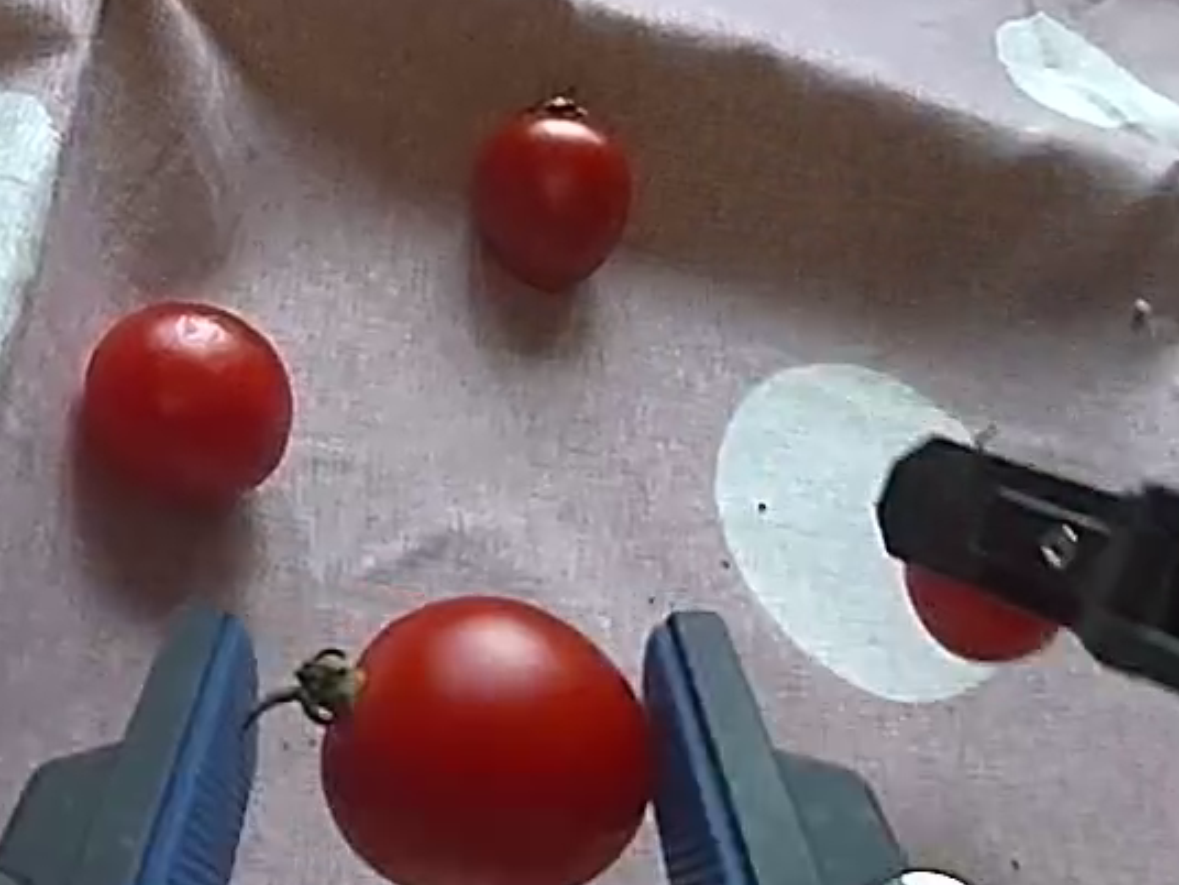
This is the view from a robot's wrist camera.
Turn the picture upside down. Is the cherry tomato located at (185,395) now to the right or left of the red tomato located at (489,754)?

right

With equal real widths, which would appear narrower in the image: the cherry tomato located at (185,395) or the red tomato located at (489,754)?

the cherry tomato

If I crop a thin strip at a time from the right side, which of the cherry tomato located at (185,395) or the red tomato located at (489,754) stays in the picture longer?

the cherry tomato

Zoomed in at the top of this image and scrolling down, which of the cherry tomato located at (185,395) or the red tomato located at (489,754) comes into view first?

the cherry tomato

